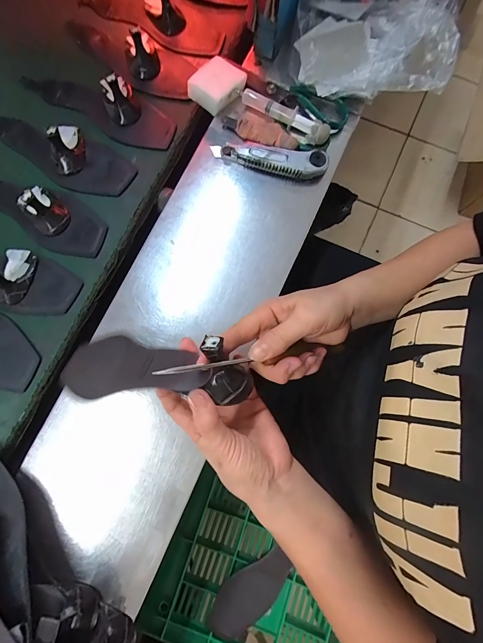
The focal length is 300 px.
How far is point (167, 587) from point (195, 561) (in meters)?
0.061

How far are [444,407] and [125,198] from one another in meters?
0.457

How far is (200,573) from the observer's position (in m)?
0.541

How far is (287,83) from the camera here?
46.8 centimetres

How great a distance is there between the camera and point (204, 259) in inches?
16.00

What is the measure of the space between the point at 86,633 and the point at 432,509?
376mm

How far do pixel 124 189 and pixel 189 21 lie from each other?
0.338m

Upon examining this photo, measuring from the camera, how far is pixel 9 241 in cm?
42.7

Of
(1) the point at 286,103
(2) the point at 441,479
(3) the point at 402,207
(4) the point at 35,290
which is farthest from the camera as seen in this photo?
(3) the point at 402,207

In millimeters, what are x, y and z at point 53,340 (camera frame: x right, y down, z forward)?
(-255, 25, 403)

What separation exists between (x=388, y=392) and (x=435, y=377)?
0.037m

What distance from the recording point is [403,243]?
1.346 meters

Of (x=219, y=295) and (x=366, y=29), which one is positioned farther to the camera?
(x=366, y=29)

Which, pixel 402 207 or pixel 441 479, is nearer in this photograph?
pixel 441 479

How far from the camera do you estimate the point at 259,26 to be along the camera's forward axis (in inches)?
17.34

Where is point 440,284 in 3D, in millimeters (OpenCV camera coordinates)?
(159, -30, 246)

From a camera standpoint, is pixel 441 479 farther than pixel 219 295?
No

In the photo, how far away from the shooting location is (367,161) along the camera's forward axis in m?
1.443

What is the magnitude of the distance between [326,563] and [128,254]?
41.4 cm

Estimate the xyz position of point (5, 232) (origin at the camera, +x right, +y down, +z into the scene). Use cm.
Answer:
(-34.4, -12.9, 43.1)

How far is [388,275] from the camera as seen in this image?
315mm

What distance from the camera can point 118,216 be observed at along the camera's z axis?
1.433ft

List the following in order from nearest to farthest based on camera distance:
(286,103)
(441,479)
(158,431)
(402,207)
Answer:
(441,479) → (158,431) → (286,103) → (402,207)
